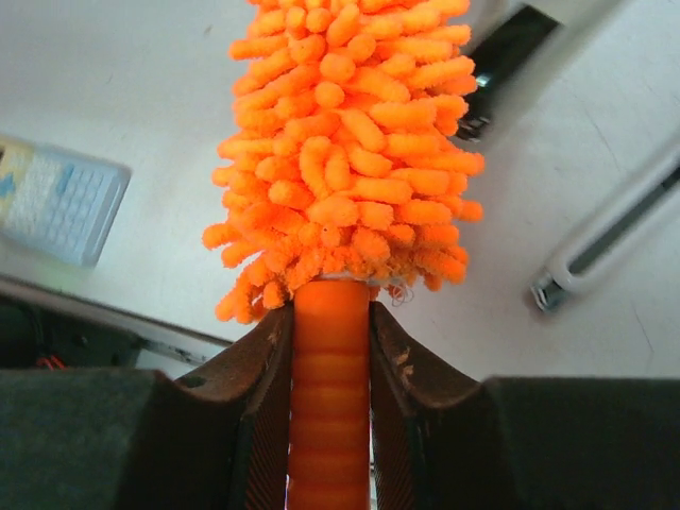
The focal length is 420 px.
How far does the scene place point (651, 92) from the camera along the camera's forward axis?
0.249m

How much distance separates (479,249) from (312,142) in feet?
0.545

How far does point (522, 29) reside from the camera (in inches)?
8.70

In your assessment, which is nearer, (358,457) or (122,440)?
(122,440)

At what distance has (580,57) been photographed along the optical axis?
0.264 metres

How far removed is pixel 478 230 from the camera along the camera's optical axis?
259 mm

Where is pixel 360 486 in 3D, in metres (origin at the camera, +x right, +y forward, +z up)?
(0.006, 0.115, -0.062)

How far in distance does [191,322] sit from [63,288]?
0.122m

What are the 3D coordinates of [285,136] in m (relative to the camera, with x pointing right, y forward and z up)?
(-0.016, 0.128, 0.037)

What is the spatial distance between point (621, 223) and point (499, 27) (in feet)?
0.413

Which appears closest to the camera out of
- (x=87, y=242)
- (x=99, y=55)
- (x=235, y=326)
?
(x=235, y=326)

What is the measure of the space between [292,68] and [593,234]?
19.3cm

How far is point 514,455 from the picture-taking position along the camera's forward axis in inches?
1.31

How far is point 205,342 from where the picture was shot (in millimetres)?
292

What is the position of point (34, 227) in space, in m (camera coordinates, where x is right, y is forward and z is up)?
(-0.241, 0.330, 0.025)

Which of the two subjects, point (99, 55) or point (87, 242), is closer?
point (87, 242)

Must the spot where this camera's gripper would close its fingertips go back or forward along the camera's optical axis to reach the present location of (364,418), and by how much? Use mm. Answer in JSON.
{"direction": "back", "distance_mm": 30}

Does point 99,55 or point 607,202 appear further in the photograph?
point 99,55

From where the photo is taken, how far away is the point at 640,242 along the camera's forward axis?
0.756ft

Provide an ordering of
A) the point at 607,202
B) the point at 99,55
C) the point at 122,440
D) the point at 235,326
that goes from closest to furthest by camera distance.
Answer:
the point at 122,440 → the point at 607,202 → the point at 235,326 → the point at 99,55

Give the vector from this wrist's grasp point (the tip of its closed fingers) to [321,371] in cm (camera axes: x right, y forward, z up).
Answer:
(-0.3, -2.9, -1.5)

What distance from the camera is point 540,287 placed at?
0.786 ft

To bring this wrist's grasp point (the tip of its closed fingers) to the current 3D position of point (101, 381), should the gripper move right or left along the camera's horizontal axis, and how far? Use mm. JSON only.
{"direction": "left", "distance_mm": 18}

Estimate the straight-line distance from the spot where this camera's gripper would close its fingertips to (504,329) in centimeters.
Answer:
13.9

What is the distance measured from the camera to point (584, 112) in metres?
0.257

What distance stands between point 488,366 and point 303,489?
0.161 metres

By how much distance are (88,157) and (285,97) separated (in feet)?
0.974
